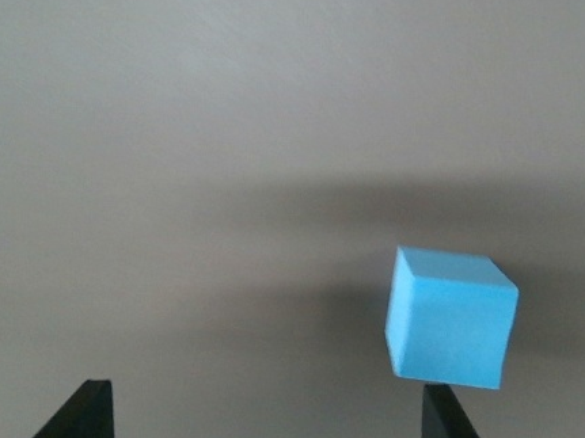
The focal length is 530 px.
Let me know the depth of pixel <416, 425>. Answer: 0.351 meters
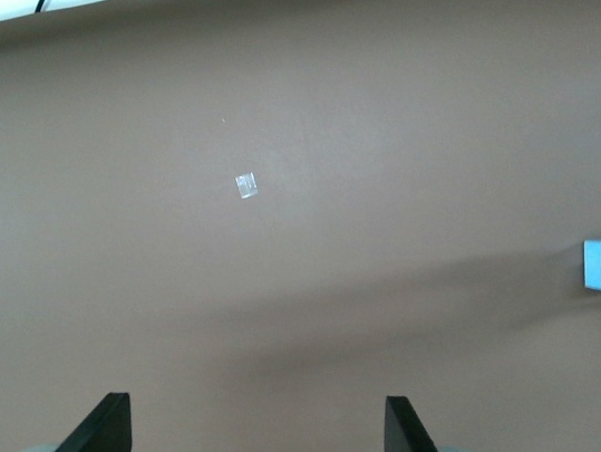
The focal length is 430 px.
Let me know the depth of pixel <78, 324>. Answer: 0.598 meters
